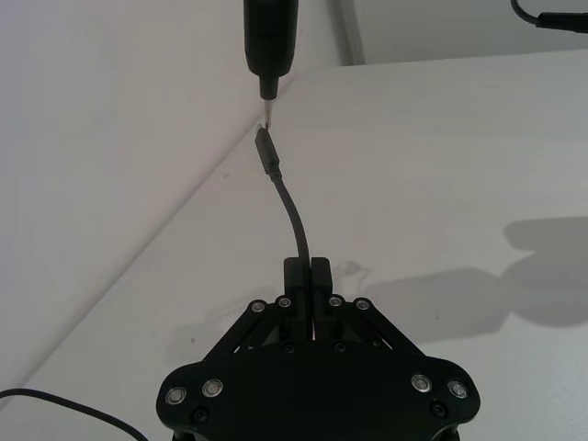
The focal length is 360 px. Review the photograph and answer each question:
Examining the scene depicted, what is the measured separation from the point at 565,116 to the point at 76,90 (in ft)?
2.119

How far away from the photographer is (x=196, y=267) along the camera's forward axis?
0.459 m

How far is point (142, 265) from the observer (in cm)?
49.1

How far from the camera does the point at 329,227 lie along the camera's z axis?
44.3cm

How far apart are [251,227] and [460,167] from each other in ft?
0.953

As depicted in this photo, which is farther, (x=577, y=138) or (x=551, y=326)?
(x=577, y=138)

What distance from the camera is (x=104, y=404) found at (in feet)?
1.147

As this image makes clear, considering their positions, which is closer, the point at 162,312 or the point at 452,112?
the point at 162,312

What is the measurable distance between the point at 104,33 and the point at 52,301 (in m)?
0.329

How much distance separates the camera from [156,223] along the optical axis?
539 mm

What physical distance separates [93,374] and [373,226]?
1.141ft

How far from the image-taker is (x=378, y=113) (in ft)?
2.085

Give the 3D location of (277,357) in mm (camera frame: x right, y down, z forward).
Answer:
(-5, 42, 110)

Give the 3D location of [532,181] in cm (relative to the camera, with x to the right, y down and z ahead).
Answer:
(28.7, -4.9, 42.9)

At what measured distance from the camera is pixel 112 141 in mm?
464

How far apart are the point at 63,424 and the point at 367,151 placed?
1.631ft

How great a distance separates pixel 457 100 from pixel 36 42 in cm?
60.0

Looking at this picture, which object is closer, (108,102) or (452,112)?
(108,102)

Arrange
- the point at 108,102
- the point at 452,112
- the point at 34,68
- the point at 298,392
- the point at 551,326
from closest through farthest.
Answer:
the point at 298,392, the point at 551,326, the point at 34,68, the point at 108,102, the point at 452,112

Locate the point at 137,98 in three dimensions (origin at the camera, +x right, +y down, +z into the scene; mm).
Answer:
(-212, -168, 488)

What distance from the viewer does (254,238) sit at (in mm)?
471

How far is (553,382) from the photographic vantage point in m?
0.269

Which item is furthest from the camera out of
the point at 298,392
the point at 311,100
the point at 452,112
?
the point at 311,100
